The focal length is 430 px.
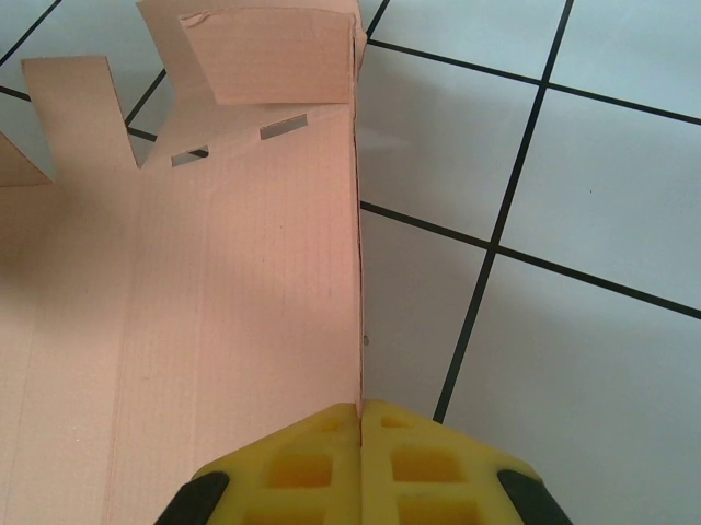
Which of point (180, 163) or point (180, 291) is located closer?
point (180, 291)

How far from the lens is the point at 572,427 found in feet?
0.526

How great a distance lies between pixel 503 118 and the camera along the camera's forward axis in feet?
0.710

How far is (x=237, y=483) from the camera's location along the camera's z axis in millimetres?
61

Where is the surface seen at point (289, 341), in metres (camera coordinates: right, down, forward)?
(-0.020, 0.025, 0.144)

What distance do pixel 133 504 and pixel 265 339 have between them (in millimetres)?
75

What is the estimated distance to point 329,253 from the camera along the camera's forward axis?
147 millimetres

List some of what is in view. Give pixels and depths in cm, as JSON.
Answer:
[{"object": "card", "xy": [218, 306], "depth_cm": 15.9}]

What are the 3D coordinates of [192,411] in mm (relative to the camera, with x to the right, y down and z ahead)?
(-55, 51, 151)

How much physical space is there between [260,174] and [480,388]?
119 millimetres

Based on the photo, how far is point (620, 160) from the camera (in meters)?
0.203

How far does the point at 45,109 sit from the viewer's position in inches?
6.82

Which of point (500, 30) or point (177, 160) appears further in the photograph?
point (500, 30)

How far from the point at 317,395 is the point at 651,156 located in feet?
0.626

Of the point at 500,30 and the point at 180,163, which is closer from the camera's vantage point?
the point at 180,163

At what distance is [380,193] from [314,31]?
0.260 feet

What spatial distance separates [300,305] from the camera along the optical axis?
0.146 metres

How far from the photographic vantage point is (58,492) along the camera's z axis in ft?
0.502
